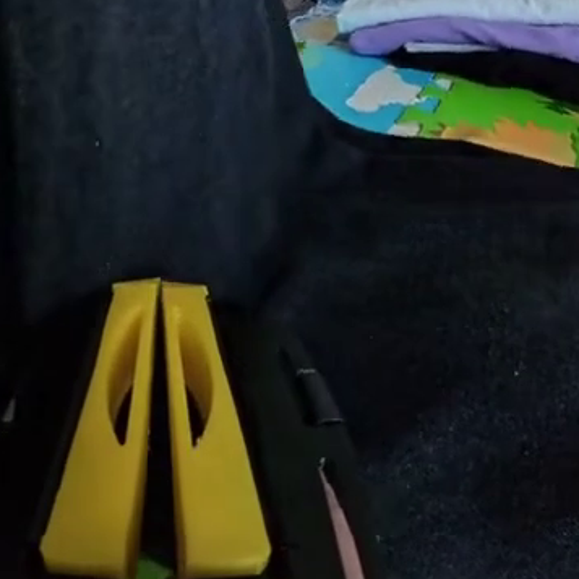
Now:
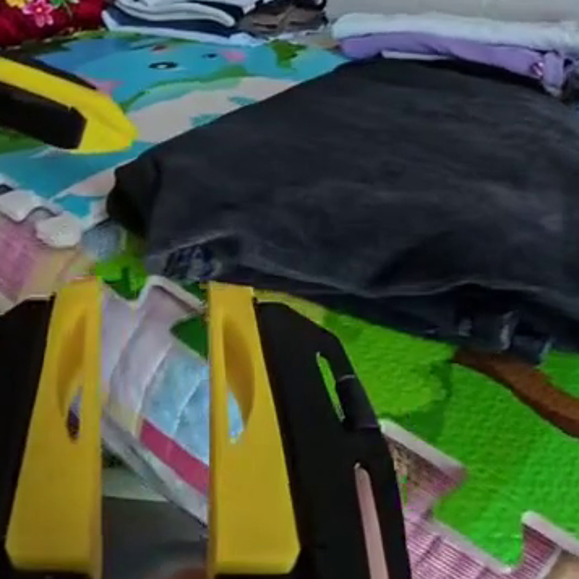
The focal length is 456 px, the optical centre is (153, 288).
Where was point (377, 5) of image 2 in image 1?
out of view
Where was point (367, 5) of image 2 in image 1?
out of view
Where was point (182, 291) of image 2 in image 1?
out of view
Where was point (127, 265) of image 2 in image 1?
out of view
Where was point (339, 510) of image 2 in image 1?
on the gripper
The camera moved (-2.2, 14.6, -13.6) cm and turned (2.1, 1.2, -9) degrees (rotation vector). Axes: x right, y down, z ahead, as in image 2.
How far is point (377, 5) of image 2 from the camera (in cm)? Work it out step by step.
In image 1: out of view, so can't triangulate
Estimated depth ≈ 83.1 cm
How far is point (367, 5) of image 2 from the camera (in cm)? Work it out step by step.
In image 1: out of view, so can't triangulate
Estimated depth ≈ 84.7 cm
